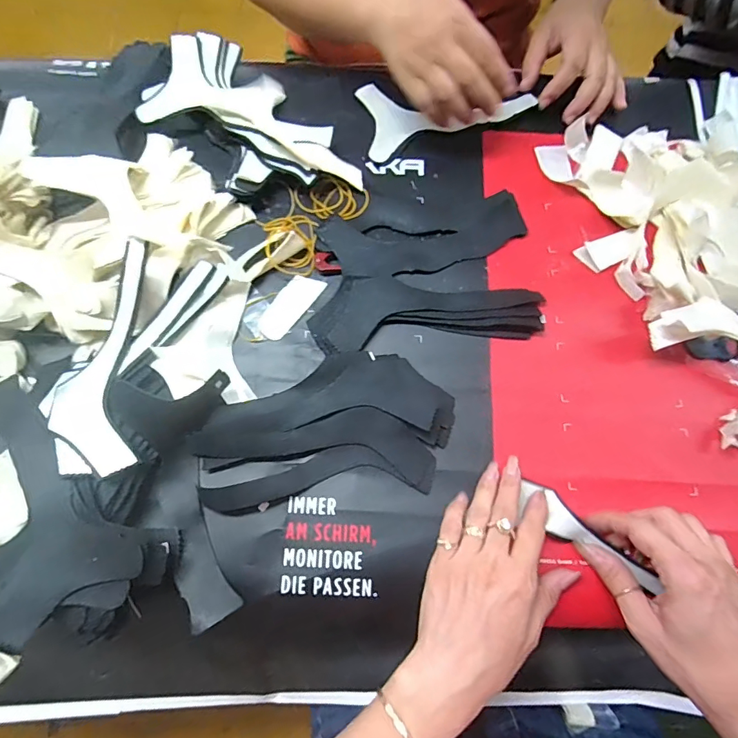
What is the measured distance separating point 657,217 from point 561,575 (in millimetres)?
337

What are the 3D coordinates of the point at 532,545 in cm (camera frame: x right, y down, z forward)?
(11.1, 12.0, 30.8)

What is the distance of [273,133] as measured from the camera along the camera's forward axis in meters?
0.41

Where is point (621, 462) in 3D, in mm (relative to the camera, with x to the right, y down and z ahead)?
(204, 75, 366)

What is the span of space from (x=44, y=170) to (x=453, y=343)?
1.156ft

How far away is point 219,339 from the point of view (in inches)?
14.93

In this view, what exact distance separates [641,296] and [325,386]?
0.945 feet

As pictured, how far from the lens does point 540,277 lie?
1.346 ft

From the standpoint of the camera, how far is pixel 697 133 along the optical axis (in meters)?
0.47

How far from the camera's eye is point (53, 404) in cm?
32.4

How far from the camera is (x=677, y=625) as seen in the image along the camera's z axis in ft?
0.89

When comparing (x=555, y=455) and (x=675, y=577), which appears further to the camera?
(x=555, y=455)

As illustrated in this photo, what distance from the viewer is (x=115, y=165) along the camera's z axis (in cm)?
37.0

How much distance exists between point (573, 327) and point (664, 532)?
17.5 centimetres

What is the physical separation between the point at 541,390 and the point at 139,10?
179.5 centimetres

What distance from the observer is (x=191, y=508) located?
0.35 metres

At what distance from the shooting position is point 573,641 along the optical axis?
15.64 inches

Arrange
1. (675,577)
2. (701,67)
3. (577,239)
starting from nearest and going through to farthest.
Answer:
(675,577)
(577,239)
(701,67)

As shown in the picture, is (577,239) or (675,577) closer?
(675,577)

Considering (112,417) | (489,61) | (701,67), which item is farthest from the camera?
(701,67)

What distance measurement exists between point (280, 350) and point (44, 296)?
0.18 metres

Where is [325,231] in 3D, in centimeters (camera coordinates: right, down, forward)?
(-3.9, -12.4, 40.8)

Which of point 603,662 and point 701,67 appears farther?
point 701,67
